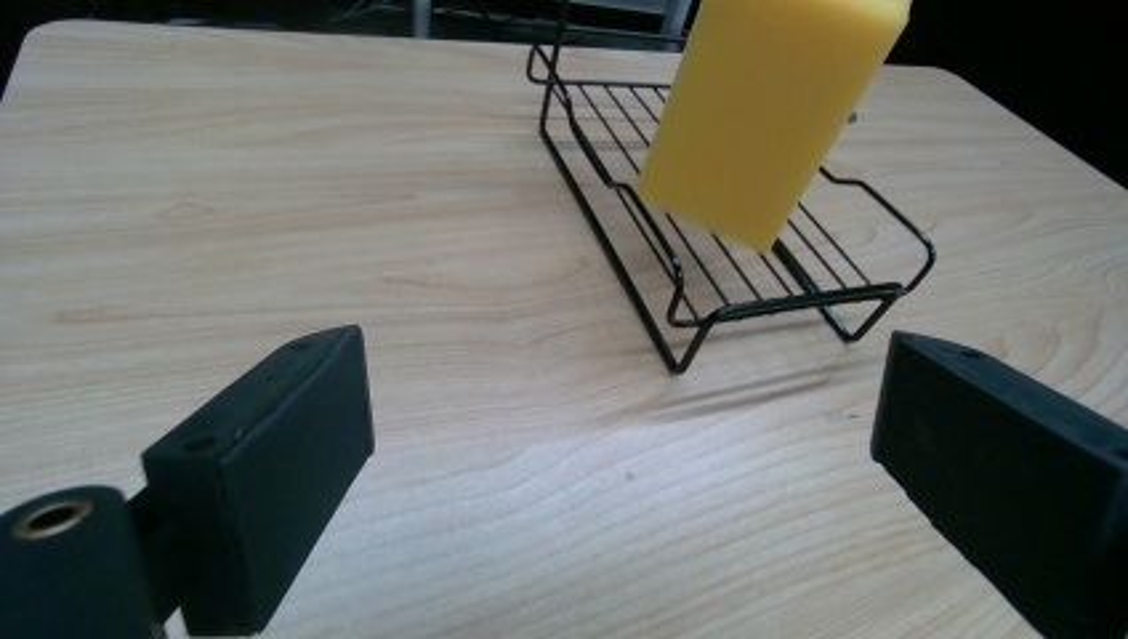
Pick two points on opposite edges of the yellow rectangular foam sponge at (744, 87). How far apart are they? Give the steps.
Real span ≈ 6.6 cm
Endpoints: (683, 61), (839, 128)
Span in the image = √((839 - 683)² + (128 - 61)²) = 170 px
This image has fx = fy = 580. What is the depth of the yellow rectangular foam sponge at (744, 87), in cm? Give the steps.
Depth = focal length · real span / span in the image = 580 · 6.6 / 170 = 22.5 cm
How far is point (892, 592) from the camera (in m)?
0.211
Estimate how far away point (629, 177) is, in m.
0.352
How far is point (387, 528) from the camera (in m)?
0.187
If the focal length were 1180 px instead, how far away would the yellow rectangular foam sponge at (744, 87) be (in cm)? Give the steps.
Depth = focal length · real span / span in the image = 1180 · 6.6 / 170 = 45.8 cm
